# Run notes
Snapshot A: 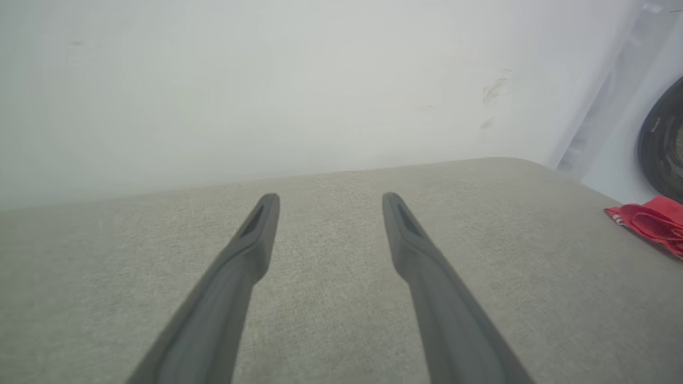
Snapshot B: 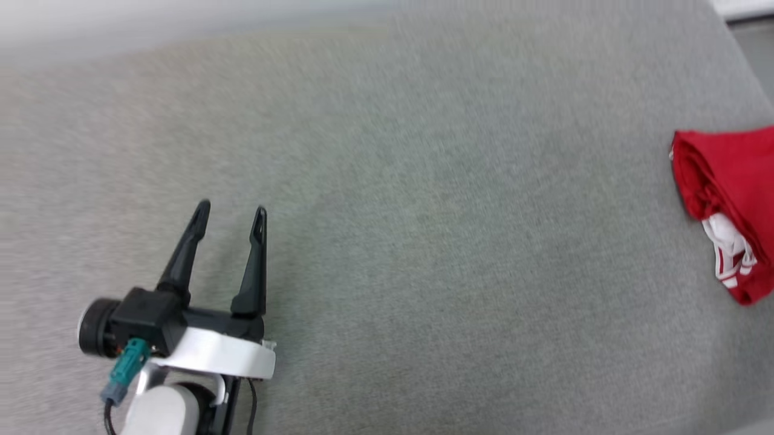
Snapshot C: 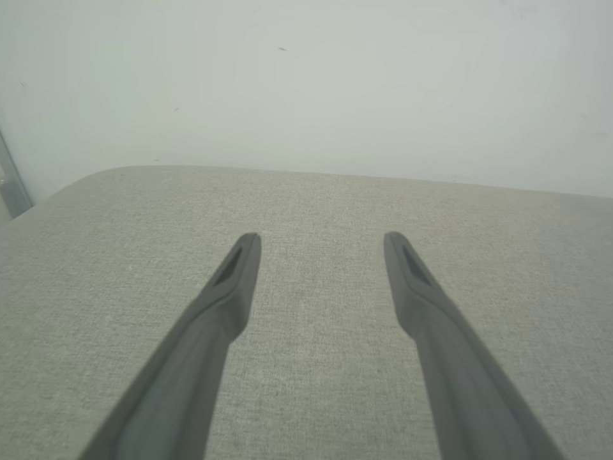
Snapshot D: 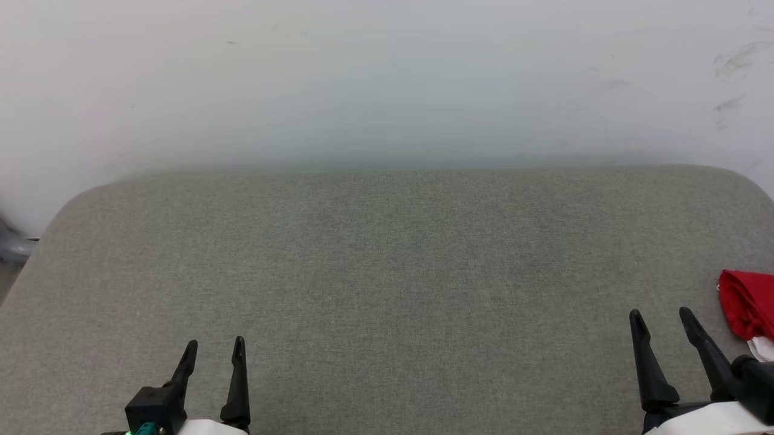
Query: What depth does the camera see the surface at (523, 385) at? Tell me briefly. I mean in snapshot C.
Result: That's 8.1 inches.
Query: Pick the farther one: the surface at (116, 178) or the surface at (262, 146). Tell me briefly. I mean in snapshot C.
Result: Farther: the surface at (262, 146)
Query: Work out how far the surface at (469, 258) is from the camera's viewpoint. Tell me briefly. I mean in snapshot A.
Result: Looks like 10.4 inches.
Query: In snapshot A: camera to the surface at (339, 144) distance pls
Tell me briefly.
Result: Approximately 23.0 inches.
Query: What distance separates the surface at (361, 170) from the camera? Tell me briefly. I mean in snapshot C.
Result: It's roughly 26.2 inches from the lens.
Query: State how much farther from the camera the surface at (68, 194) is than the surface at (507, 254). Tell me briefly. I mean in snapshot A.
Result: It's 6.0 inches farther away.
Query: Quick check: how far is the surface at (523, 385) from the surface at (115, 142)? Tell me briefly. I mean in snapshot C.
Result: About 31.7 inches apart.
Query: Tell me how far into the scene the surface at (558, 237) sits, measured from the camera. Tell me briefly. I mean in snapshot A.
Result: About 12.3 inches from the camera.
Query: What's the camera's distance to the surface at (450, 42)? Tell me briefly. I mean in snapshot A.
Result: The camera is 22.2 inches from the surface at (450, 42).
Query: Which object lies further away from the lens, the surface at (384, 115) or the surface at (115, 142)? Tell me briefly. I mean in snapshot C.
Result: It would be the surface at (115, 142).
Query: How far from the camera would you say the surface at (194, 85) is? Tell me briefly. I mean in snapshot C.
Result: The surface at (194, 85) sits about 24.1 inches away.
